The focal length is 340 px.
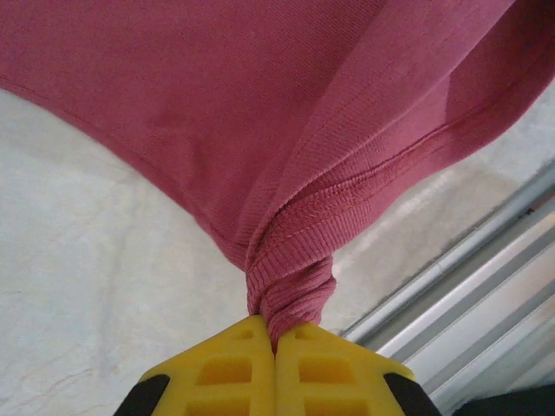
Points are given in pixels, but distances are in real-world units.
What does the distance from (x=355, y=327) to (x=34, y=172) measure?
20.2cm

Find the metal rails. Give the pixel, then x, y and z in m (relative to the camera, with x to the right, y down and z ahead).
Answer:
(486,286), at (0.134, 0.048, 0.211)

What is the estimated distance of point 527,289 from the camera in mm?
216

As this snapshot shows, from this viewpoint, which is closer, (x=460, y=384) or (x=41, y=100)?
(x=41, y=100)

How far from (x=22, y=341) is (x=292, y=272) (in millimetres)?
183

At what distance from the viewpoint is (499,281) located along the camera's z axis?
8.36 inches

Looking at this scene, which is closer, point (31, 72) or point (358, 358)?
point (358, 358)

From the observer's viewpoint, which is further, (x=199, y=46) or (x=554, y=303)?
(x=554, y=303)

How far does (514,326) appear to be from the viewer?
0.22 metres

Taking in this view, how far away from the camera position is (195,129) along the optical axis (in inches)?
7.18

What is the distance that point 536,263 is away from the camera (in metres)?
0.21

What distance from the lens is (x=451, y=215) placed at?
8.18 inches

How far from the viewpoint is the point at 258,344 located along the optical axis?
0.07 meters

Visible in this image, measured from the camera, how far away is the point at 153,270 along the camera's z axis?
19.1 centimetres

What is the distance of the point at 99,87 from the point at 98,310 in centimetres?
12.2

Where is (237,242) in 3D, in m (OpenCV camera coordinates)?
(-0.018, 0.017, 0.178)

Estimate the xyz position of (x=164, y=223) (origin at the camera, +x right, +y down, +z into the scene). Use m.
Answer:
(-0.060, 0.008, 0.190)

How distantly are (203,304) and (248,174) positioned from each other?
80 millimetres
